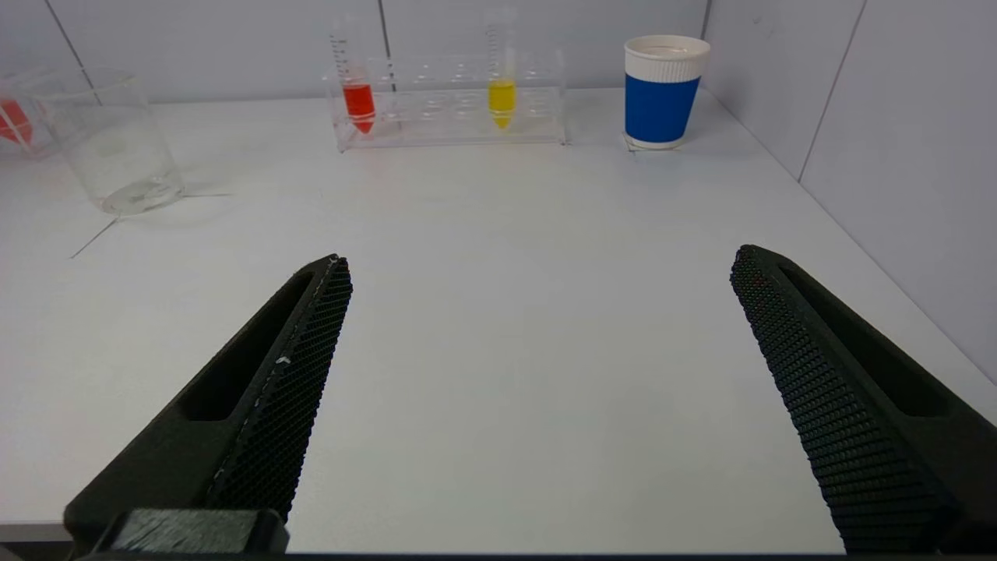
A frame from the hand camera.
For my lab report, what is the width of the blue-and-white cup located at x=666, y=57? 6.4 cm
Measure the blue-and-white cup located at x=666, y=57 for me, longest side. 10.8 cm
